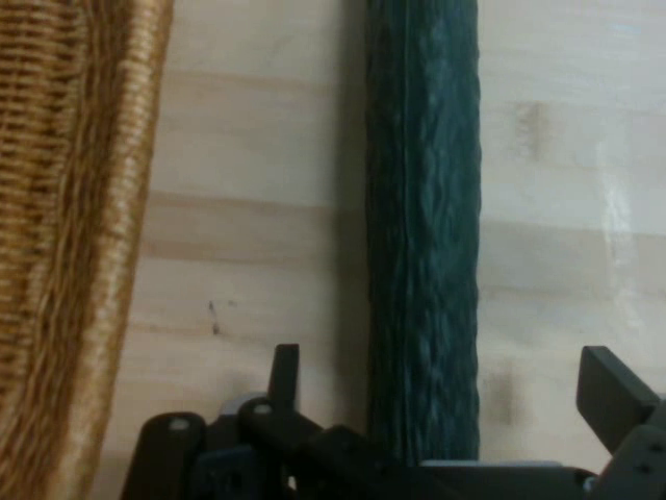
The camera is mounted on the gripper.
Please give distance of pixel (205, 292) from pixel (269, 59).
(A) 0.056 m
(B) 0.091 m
B
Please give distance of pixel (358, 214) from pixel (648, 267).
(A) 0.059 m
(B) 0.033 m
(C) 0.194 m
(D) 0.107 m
D
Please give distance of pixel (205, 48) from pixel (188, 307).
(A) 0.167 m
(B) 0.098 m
B
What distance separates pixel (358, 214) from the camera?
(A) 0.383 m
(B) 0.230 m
B
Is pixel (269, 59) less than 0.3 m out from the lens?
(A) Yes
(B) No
A
